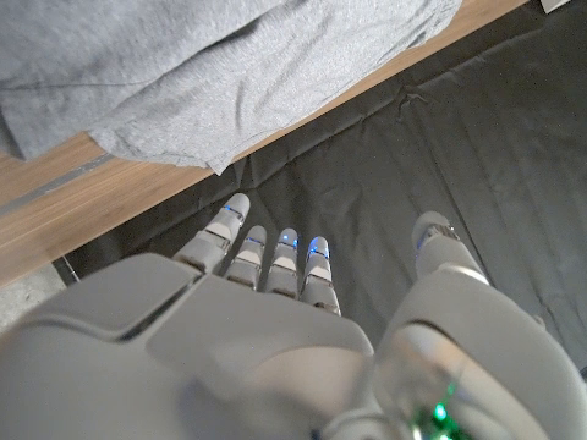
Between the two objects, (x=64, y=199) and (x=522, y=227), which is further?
(x=522, y=227)

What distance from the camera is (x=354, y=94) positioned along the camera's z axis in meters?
0.568

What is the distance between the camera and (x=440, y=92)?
2.006 feet

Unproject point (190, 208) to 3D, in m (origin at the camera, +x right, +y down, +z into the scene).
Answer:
(-0.208, -0.021, 0.564)

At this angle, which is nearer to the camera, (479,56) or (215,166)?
(215,166)

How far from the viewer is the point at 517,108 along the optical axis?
62.3cm

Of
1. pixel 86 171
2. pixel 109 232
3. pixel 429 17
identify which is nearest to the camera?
pixel 86 171

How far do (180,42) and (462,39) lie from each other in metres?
0.705

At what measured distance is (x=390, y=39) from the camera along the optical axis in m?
0.380

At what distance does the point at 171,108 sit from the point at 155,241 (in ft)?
1.222

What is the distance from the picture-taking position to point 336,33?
0.288 meters

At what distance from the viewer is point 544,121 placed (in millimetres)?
626

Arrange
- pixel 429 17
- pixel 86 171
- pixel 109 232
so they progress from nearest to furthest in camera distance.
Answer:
1. pixel 86 171
2. pixel 429 17
3. pixel 109 232

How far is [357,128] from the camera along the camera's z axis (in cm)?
59.2

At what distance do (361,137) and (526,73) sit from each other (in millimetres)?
442

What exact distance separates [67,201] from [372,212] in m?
0.510

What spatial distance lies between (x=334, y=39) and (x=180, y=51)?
183mm

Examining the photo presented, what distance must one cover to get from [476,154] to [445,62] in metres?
0.209

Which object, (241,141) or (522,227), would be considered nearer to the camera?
(241,141)

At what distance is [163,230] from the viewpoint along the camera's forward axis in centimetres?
55.9

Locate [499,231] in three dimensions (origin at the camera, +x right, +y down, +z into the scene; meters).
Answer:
(0.483, 0.026, 0.607)

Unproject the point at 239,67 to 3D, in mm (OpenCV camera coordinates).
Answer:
(-46, -121, 238)

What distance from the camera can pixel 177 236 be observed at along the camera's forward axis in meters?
0.561
